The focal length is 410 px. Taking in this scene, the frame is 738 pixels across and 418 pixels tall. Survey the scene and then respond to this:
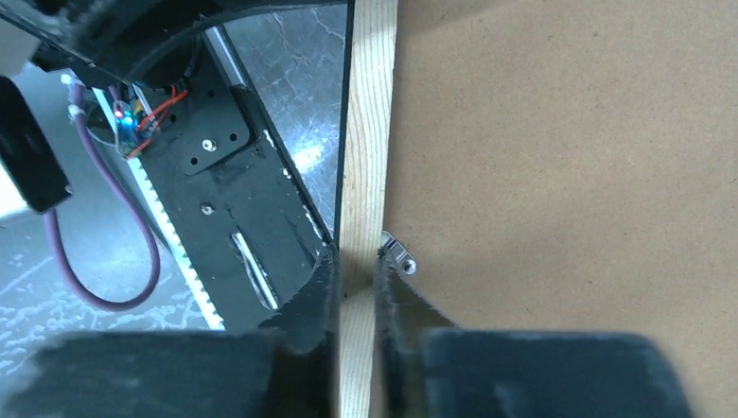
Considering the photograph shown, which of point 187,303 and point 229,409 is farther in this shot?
point 187,303

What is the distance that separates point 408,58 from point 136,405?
6.50 inches

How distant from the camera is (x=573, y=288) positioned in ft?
0.655

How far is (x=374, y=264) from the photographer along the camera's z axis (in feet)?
0.446

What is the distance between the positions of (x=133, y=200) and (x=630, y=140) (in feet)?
1.203

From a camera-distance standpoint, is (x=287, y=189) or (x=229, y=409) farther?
(x=287, y=189)

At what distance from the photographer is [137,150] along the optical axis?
345 mm

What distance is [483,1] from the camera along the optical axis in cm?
17.4

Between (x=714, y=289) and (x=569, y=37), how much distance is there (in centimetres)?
14.6

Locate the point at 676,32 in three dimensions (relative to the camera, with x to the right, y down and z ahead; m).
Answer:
(0.138, -0.079, 0.183)

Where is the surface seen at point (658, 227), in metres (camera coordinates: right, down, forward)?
(0.140, 0.009, 0.198)

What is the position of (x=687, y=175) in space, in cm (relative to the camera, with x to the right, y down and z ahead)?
(15.3, -1.6, 19.6)

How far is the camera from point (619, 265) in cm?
20.0

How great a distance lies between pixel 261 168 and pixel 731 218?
0.299 m

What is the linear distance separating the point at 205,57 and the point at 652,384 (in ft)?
1.174

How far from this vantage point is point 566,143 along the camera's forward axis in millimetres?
190

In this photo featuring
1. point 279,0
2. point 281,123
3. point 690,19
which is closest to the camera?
point 279,0

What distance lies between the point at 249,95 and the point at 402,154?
0.200 meters

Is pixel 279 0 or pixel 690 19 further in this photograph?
pixel 690 19

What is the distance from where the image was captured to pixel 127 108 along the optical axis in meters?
0.342

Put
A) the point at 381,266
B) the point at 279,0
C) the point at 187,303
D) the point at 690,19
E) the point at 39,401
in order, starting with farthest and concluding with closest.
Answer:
the point at 187,303 > the point at 690,19 > the point at 279,0 > the point at 381,266 > the point at 39,401

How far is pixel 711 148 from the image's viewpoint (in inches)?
7.64

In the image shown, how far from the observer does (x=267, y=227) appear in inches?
13.13
